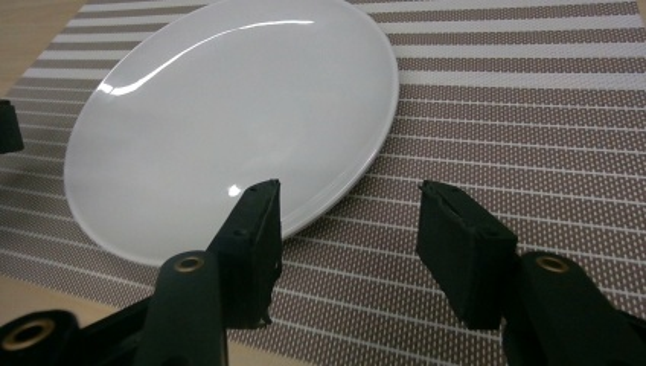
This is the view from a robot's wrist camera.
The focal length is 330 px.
Could you figure out which of point (32, 258) and point (235, 267) is farther away? -> Point (32, 258).
Is point (517, 180) or is point (58, 95) the farther one from the camera? -> Point (58, 95).
What is the direct line distance between point (471, 96) and point (58, 95), in centimeters? -> 30 centimetres.
What's the length of the vector from point (139, 191) to point (119, 192), in centimeters? -> 1 centimetre.
Can you tell how far point (139, 191) is from the camera, in centimeters? -> 19 centimetres.
Can you tell how far point (471, 96) is from the camera, in centimeters? -> 18 centimetres.
Tell me the distance from the viewpoint to point (119, 192). Answer in centimeters. -> 19 centimetres.
